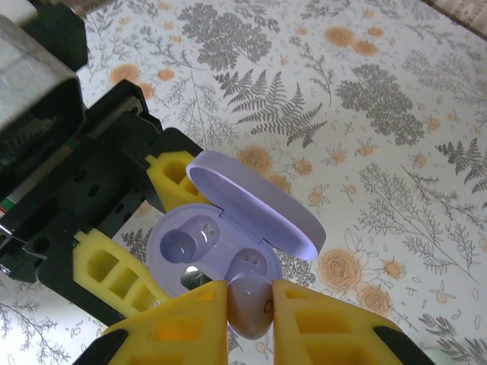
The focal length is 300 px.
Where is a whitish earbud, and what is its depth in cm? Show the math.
Location: (249, 294)
Opposite edges: (250, 274), (250, 338)
Size in pixels = 338 − 274 = 64 px
Actual size ≈ 1.9 cm
Depth = focal length × actual size / size in pixels = 300 × 1.9 / 64 = 8.9 cm
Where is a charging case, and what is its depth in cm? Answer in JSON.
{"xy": [225, 239], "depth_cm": 12.6}
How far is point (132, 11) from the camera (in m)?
0.451
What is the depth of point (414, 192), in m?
0.326
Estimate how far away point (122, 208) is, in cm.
16.7
